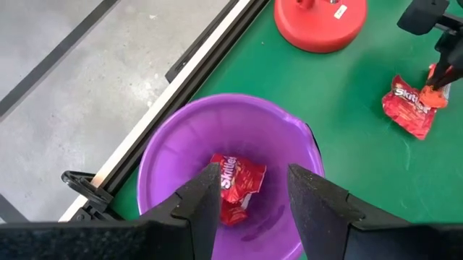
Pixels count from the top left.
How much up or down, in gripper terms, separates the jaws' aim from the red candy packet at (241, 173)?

96 mm down.

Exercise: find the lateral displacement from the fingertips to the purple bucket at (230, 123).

14 mm to the left.

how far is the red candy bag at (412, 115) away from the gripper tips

354 mm.

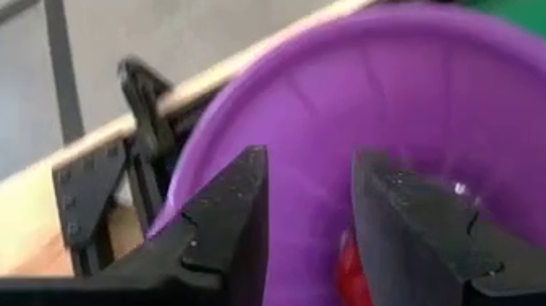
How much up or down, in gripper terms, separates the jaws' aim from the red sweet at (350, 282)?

132 mm down.

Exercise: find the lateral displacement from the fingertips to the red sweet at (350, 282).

33 mm to the right.

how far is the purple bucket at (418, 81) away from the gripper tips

129 mm.

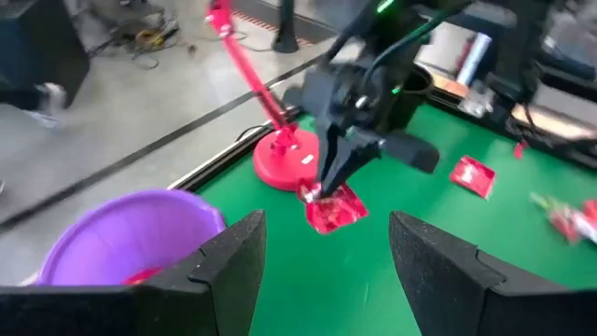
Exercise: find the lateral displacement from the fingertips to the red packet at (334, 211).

25 mm to the right.

